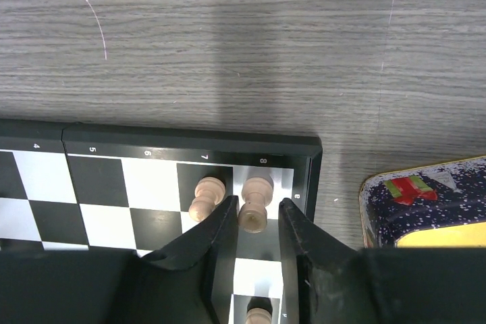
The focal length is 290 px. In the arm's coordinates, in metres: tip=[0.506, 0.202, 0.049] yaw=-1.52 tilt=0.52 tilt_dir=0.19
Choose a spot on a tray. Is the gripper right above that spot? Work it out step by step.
Tray: pixel (452, 196)
Going straight down, the gripper lands at: (256, 200)
Offset right in the picture ≈ 0.092 m
Offset up in the picture ≈ 0.009 m
Picture right, in the arm's axes = (cos(yaw), sin(yaw)) = (cos(-1.52), sin(-1.52)) = (0.051, -0.999)
Picture up, in the arm's axes = (-sin(yaw), cos(yaw)) = (0.999, 0.051)
Move = offset right × picture right + offset up × picture up = 0.092 × (0.051, -0.999) + 0.009 × (0.999, 0.051) = (0.014, -0.091) m
Goal = tip + move = (0.506, 0.202) + (0.014, -0.091) = (0.520, 0.111) m
Distance to move = √(0.014² + (-0.091)²) = 0.092 m
Lined up (within 0.02 m)? 0.092 ≥ 0.02, so no
